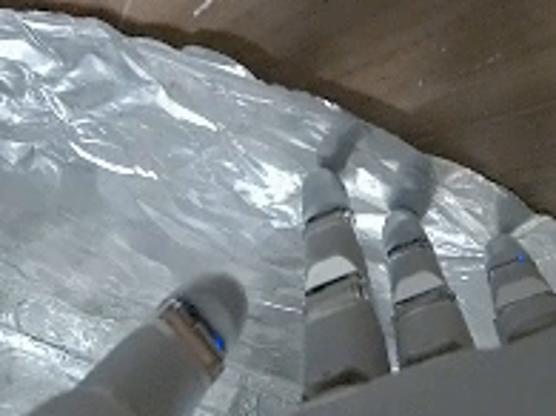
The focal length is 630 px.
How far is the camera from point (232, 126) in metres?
0.18

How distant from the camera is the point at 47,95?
19.1cm

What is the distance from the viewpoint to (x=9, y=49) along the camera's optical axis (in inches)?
7.34

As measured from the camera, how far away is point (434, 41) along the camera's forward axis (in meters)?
0.16

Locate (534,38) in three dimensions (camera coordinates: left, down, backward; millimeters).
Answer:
(-64, -38, -149)

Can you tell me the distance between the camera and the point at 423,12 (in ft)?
0.50

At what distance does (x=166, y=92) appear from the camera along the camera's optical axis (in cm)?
17.9

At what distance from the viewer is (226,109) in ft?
0.58

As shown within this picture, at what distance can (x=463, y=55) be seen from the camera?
0.16 metres

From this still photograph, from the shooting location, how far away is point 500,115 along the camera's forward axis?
6.62 inches

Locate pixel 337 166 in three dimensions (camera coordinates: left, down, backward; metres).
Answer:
(-0.018, -0.011, -0.177)

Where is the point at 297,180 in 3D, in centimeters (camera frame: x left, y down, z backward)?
(-0.7, -0.7, -18.3)
